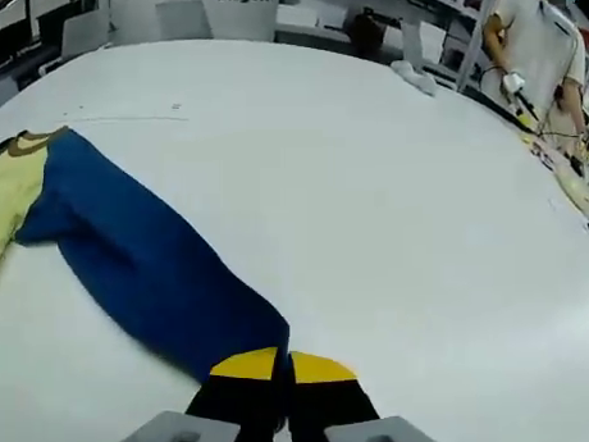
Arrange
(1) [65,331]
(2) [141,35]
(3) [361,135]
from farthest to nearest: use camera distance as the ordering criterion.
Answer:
(2) [141,35]
(3) [361,135]
(1) [65,331]

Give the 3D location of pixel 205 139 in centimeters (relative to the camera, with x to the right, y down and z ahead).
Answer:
(-10.3, -9.7, 29.3)

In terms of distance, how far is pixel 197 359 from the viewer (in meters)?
0.125

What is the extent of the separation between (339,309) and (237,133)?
233 mm

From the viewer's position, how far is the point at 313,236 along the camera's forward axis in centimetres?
21.8

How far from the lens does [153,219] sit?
7.06 inches

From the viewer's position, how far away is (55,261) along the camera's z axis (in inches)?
6.10

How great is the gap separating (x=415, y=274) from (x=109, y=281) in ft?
0.767

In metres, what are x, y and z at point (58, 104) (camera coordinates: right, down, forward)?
(-0.469, -0.242, 0.348)

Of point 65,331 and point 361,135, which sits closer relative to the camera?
point 65,331

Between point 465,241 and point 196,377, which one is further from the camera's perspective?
point 465,241

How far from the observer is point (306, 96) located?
42.5cm

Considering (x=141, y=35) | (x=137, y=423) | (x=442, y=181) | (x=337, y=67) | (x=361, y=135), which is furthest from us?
(x=141, y=35)

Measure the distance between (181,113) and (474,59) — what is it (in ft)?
7.385

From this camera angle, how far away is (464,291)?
20.3 cm

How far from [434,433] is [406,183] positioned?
0.256m

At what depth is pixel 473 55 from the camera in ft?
4.794

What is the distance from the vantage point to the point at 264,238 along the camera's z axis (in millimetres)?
209

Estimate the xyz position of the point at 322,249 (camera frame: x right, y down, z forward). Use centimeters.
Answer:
(2.2, 2.2, 21.1)

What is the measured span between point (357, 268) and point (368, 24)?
2040mm

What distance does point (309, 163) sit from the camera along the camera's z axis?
0.287 m

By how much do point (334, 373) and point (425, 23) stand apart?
2.288 metres

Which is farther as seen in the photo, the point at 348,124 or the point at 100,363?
the point at 348,124
